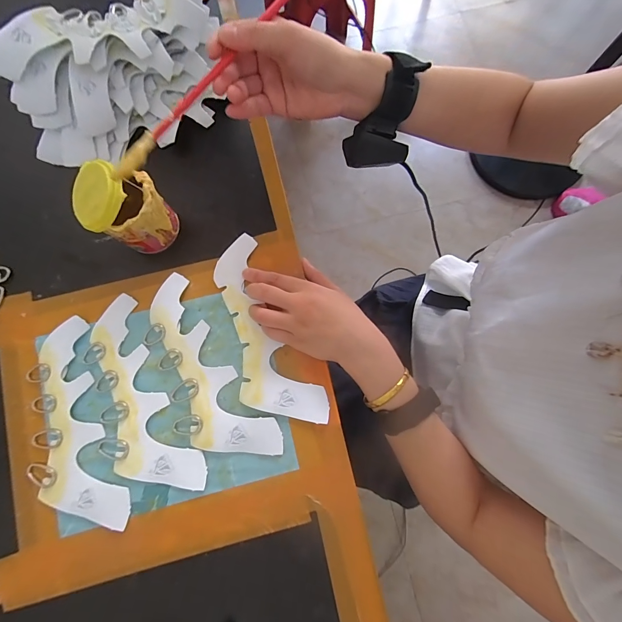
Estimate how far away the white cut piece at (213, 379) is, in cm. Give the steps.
Opposite edges: (167, 278), (279, 455)
Actual size ≈ 22.5 cm
Size in the image = √((279 - 167)² + (455 - 278)²) = 209 px
Focal length ≈ 320 px
Distance from the camera = focal length × actual size / size in the image = 320 × 22.5 / 209 = 34.4 cm
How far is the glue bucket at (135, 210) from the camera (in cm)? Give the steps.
Opposite edges: (73, 183), (180, 227)
Actual size ≈ 12.0 cm
Size in the image = √((180 - 73)² + (227 - 183)²) = 116 px
Distance from the camera = focal length × actual size / size in the image = 320 × 12.0 / 116 = 33.1 cm
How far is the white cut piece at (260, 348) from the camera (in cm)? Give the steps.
Opposite edges: (240, 235), (327, 424)
Actual size ≈ 22.7 cm
Size in the image = √((327 - 240)² + (424 - 235)²) = 208 px
Distance from the camera = focal length × actual size / size in the image = 320 × 22.7 / 208 = 34.9 cm
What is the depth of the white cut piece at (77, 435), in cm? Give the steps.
Opposite edges: (68, 319), (119, 531)
Actual size ≈ 23.0 cm
Size in the image = √((119 - 68)² + (531 - 319)²) = 218 px
Distance from the camera = focal length × actual size / size in the image = 320 × 23.0 / 218 = 33.8 cm
